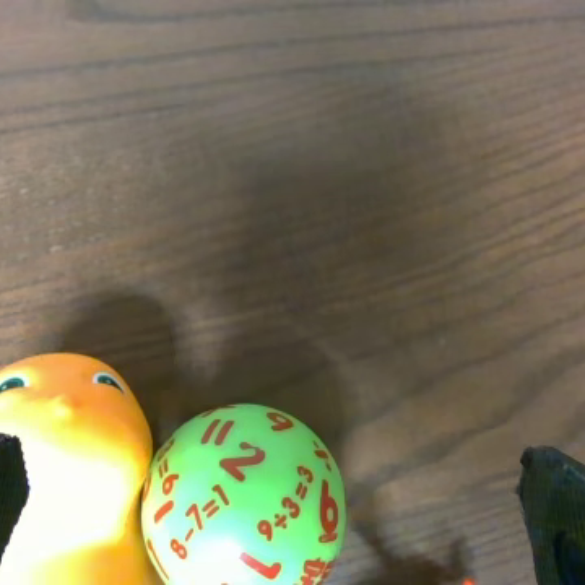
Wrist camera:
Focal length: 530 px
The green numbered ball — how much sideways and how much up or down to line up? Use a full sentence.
Before approaching the green numbered ball, the arm must first move 0.01 meters to the left and 0.04 meters down.
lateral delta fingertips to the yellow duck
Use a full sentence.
In the left-right direction, the yellow duck is displaced from the claw by 0.06 meters to the left.
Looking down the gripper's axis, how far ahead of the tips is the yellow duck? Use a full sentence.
For the fingertips to be even with the yellow duck, the arm must advance 0.06 meters.
